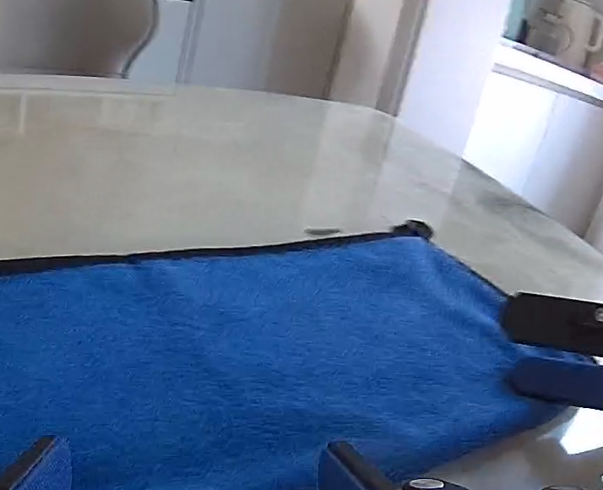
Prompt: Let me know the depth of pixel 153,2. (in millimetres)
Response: 1044 millimetres

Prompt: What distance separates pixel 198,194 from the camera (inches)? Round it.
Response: 14 inches

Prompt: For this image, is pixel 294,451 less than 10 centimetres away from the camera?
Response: nope

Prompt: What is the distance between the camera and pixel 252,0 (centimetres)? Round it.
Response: 133 centimetres

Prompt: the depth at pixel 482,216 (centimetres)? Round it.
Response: 47 centimetres

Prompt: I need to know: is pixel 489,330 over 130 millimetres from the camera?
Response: yep

